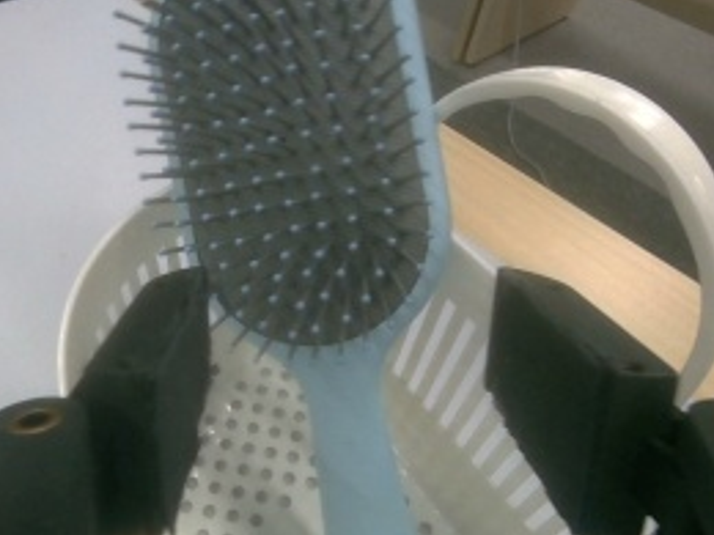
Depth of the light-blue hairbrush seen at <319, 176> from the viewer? 11.2 centimetres
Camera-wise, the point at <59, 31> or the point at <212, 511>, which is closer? the point at <212, 511>
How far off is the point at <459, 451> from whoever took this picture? 21.1 centimetres
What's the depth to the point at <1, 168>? 30.4 centimetres
